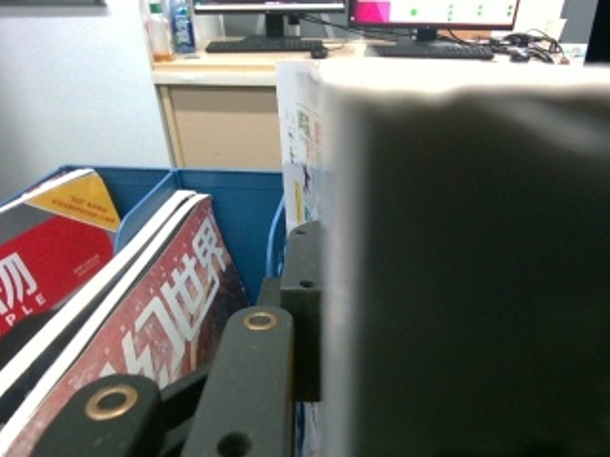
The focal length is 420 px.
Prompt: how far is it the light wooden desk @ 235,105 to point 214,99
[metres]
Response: 0.07

